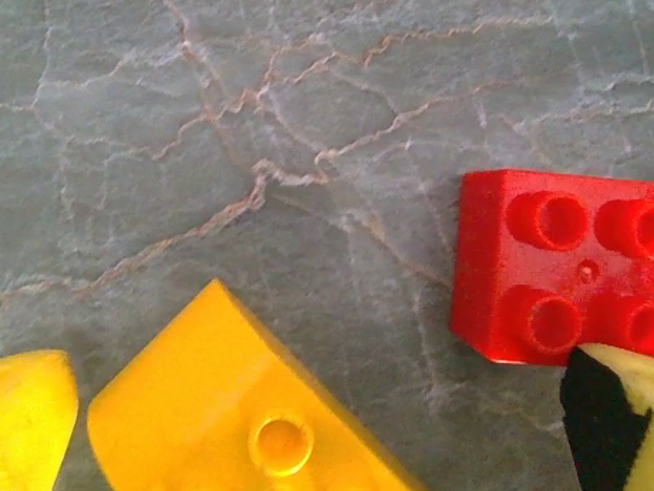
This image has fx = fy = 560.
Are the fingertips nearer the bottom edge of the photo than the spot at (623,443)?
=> no
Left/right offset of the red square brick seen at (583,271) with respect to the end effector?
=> right 1.8 in
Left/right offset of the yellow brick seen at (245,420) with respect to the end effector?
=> left 0.4 in
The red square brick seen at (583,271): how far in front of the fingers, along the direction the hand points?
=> ~0.3 in
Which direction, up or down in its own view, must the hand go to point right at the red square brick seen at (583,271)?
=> up
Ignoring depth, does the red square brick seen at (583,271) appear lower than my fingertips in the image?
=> no
